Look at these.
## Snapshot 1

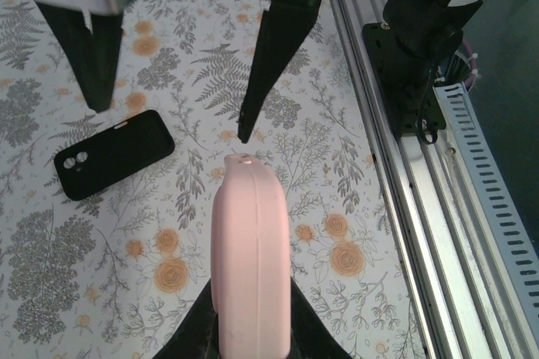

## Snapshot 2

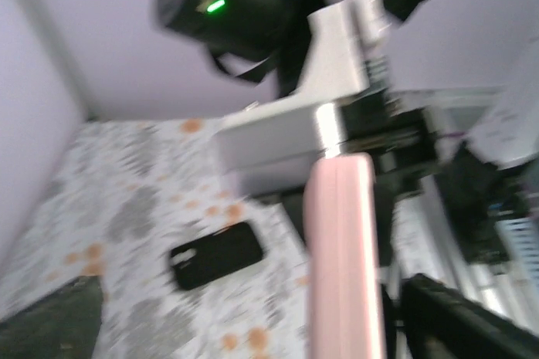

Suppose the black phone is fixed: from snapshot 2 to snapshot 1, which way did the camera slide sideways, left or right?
Right

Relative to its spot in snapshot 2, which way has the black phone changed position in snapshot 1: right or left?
Left

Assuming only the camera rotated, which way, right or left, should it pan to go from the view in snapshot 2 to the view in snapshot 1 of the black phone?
Right

